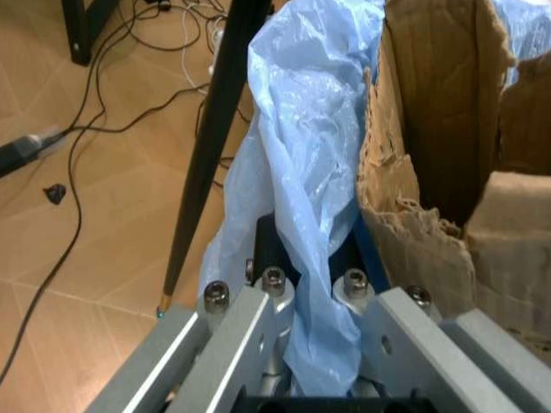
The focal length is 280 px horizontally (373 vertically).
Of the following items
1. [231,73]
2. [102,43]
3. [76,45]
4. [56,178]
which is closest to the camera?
[231,73]

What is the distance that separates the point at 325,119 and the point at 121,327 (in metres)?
0.782

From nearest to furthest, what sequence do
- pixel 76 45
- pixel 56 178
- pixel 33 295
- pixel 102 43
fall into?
pixel 33 295 < pixel 56 178 < pixel 76 45 < pixel 102 43

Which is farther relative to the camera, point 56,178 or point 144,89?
point 144,89

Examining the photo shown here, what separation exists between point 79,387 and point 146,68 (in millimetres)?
905

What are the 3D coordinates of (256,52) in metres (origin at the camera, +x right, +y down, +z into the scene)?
(-0.006, -0.040, 0.098)

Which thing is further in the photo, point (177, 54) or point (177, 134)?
point (177, 54)

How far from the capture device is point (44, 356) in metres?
0.639

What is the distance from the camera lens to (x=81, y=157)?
0.888m

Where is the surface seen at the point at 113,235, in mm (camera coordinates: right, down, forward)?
(-470, 65, 814)

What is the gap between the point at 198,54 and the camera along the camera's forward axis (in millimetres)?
1316

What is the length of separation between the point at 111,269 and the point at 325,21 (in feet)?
2.736

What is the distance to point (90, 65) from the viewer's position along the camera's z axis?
1.066 metres

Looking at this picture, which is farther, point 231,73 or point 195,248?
point 195,248

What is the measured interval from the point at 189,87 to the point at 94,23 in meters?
0.400

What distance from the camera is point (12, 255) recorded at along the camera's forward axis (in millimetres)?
705

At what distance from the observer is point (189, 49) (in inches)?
51.59

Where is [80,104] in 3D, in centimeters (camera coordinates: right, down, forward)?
(-67.7, -26.4, 97.3)

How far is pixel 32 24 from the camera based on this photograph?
3.477 ft

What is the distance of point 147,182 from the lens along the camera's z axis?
0.930 meters

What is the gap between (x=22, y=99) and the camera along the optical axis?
90.6cm

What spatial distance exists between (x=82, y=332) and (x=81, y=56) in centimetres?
76.8

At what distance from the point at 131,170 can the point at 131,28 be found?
0.602 m
